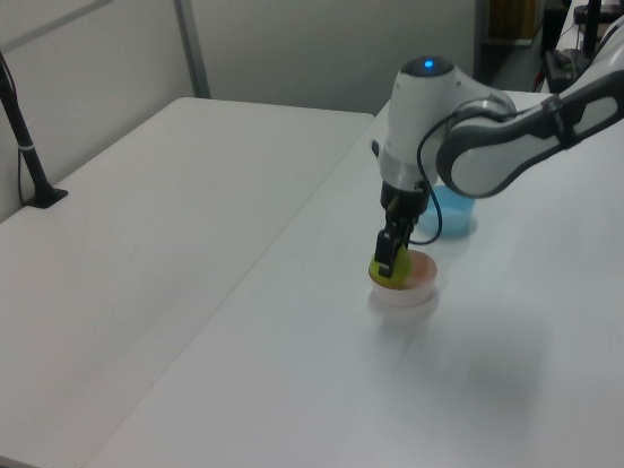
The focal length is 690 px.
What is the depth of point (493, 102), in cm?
90.8
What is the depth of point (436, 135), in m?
0.938
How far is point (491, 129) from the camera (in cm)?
84.7
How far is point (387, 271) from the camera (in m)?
1.097
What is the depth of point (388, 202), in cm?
103.0
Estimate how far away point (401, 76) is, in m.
0.904
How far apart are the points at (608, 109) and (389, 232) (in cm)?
36.4
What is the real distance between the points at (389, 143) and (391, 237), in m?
0.144
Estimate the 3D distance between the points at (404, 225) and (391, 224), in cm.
2.5
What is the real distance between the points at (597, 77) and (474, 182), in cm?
18.5
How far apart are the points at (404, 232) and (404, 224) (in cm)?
1.3
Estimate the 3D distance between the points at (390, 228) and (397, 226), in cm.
1.1
